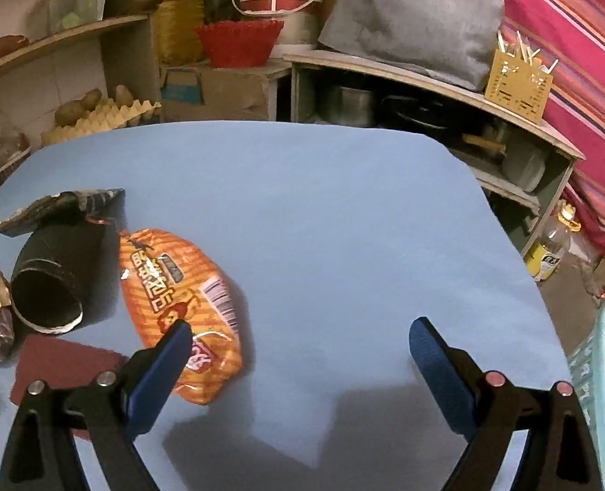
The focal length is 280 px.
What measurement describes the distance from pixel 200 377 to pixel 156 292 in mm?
63

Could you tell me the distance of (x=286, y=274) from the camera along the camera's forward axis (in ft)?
0.617

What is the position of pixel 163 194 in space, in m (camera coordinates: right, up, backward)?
(-0.132, 0.047, -0.242)

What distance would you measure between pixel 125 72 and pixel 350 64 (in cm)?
63.6

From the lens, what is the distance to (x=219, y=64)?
593mm

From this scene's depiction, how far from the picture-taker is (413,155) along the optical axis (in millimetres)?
326

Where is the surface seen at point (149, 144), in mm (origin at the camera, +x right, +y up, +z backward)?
(-198, 129, -311)

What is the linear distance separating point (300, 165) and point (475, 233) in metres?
0.189

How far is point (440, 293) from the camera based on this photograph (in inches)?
7.14

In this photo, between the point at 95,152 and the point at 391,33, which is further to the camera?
the point at 391,33

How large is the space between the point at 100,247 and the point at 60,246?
40 mm

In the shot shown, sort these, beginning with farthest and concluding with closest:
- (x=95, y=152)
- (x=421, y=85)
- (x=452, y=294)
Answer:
(x=421, y=85)
(x=95, y=152)
(x=452, y=294)

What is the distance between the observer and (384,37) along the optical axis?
572 mm

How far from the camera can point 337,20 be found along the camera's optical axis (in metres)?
0.639

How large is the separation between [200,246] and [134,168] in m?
0.165

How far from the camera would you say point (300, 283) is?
183 millimetres

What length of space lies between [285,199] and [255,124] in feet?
0.552

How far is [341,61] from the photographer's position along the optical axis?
0.544 m

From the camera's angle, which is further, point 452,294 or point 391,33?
point 391,33

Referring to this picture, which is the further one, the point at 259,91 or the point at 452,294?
the point at 259,91

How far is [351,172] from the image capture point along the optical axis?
0.931 feet

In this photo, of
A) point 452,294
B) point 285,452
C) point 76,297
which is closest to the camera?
point 285,452

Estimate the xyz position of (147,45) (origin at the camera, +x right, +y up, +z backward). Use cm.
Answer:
(-40.5, 51.9, -51.6)
